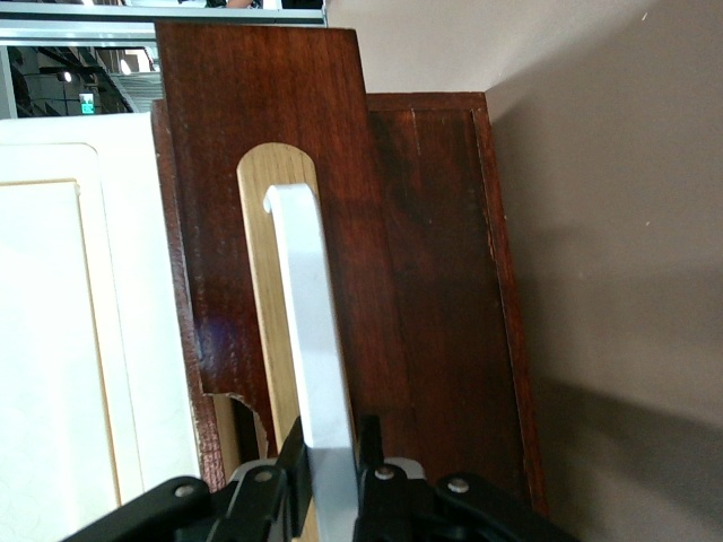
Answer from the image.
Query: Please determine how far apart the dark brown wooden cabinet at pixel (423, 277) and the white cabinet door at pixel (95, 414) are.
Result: Approx. 194 mm.
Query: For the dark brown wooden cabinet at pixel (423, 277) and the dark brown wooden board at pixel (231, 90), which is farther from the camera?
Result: The dark brown wooden cabinet.
